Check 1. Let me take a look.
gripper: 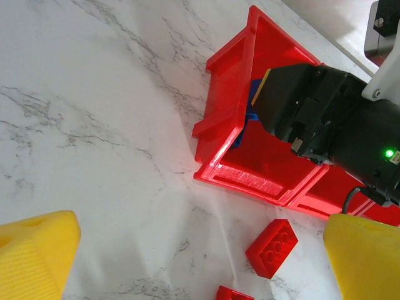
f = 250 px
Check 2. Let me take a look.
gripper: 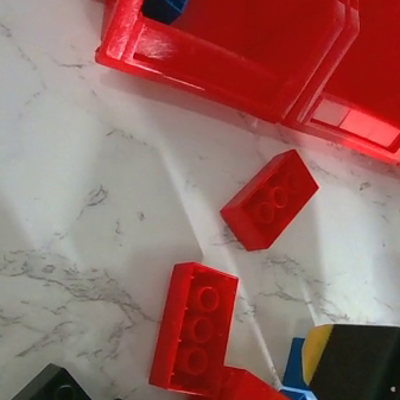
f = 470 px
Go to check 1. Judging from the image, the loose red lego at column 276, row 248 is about seven centimetres long.
